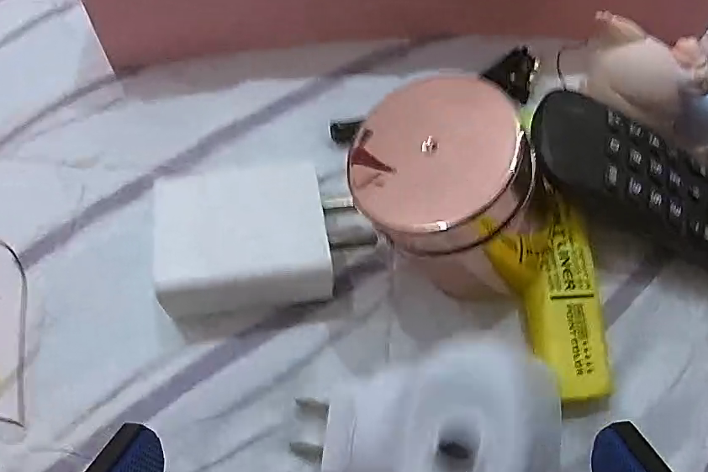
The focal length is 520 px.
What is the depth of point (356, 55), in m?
0.192
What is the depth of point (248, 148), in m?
0.172
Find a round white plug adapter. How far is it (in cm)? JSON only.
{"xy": [453, 448], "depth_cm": 10.0}
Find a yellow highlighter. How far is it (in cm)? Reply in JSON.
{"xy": [571, 314], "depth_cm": 14.7}
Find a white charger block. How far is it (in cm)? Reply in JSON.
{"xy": [237, 246], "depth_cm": 13.7}
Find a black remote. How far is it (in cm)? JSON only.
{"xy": [662, 196], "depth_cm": 15.0}
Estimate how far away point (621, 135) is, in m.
0.157
